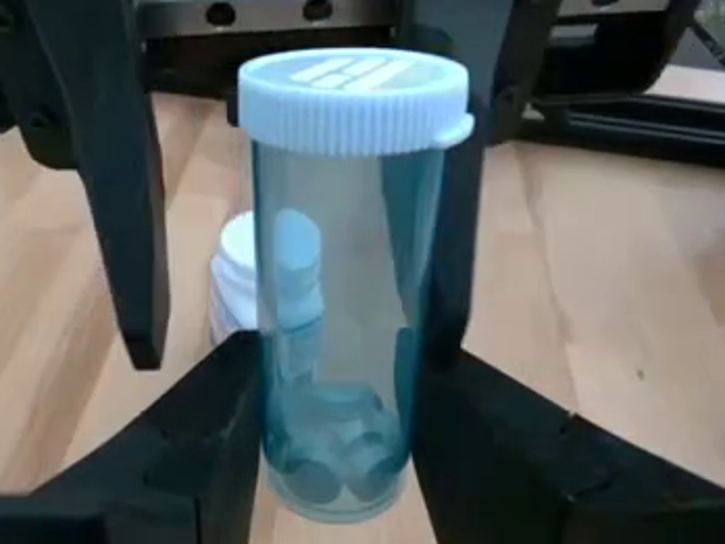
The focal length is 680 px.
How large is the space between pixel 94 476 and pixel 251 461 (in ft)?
0.100

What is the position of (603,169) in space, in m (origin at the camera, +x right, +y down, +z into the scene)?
(0.175, -0.077, 0.528)

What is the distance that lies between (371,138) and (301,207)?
0.012 m

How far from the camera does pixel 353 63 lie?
0.261 ft

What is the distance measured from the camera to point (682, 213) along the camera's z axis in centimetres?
50.0

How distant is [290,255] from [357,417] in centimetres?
2.4

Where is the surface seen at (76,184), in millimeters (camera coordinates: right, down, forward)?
(-188, -57, 417)

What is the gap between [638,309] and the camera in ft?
1.361

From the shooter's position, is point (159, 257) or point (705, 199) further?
point (705, 199)

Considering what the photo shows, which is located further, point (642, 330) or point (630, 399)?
point (642, 330)

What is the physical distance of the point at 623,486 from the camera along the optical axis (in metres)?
0.063

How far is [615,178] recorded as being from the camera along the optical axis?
52.0 cm

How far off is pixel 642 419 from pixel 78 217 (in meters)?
0.329

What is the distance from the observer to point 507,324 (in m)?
0.387

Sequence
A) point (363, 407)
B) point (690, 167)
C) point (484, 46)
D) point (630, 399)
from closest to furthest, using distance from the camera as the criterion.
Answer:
point (363, 407)
point (484, 46)
point (630, 399)
point (690, 167)

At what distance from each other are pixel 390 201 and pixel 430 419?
3.2 cm

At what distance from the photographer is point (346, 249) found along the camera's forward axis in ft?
0.257

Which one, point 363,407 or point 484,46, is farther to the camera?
point 484,46

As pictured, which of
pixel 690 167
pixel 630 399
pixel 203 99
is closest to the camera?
pixel 630 399

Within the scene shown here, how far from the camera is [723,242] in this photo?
1.572 ft

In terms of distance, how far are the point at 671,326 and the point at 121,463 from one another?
15.68 inches

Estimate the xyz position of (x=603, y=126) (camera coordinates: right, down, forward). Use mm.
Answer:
(179, -111, 535)

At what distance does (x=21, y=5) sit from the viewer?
109 millimetres
